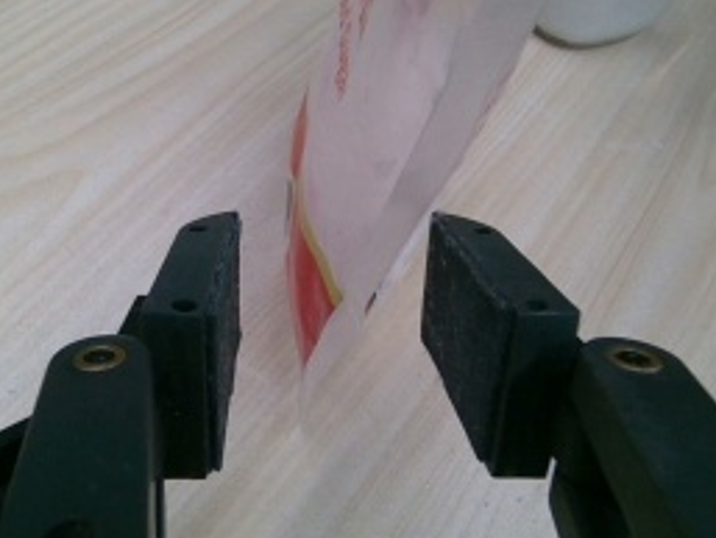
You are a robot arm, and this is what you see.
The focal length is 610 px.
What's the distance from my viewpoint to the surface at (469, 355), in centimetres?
9.5 cm
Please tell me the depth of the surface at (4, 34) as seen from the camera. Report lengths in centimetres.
21.7 cm
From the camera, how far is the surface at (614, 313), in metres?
0.209 m
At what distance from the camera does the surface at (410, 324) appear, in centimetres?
19.0 cm
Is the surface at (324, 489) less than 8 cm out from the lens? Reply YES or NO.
NO
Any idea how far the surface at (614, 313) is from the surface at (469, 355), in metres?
0.133 m
